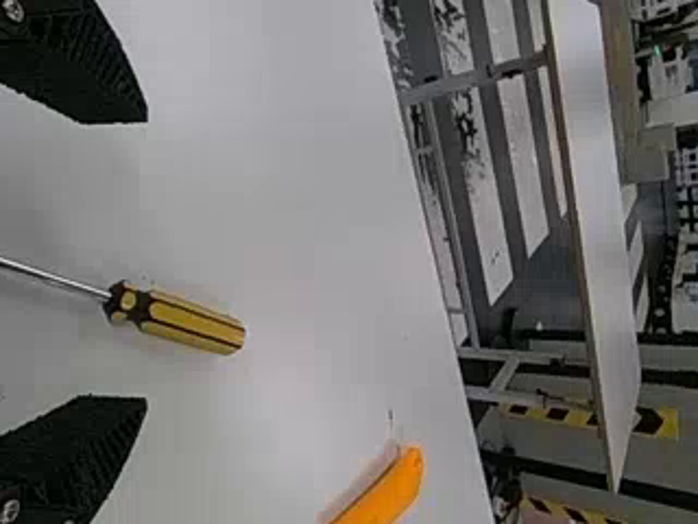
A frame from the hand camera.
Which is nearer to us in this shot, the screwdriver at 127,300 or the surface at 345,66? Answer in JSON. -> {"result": "screwdriver at 127,300"}
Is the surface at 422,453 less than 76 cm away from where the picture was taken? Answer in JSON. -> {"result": true}
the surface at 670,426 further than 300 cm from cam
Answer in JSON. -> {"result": false}
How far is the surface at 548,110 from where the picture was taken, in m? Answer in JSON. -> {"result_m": 3.722}
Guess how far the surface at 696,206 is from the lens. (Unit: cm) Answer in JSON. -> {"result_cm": 1072.2}
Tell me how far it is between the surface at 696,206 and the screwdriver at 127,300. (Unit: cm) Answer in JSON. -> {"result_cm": 1309.2}
